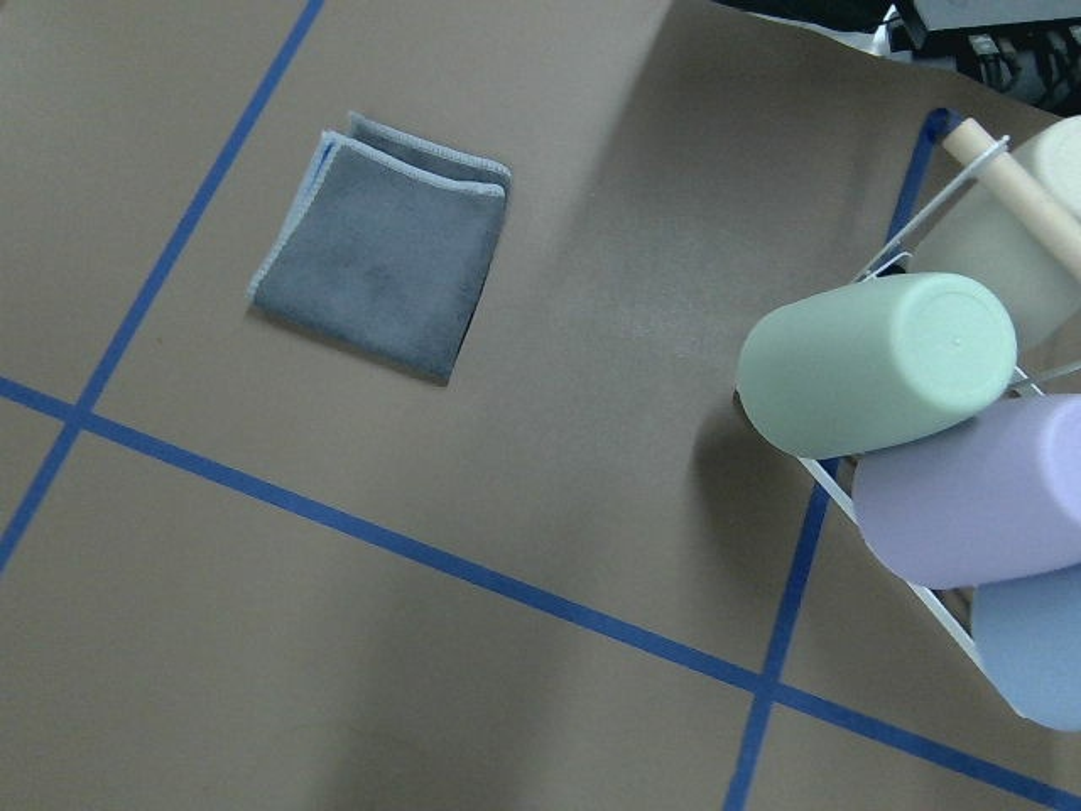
* **estimated width of the grey cloth at x=377, y=262 (millimetres):** 124
* **the grey cloth at x=377, y=262 camera distance (millimetres):** 456
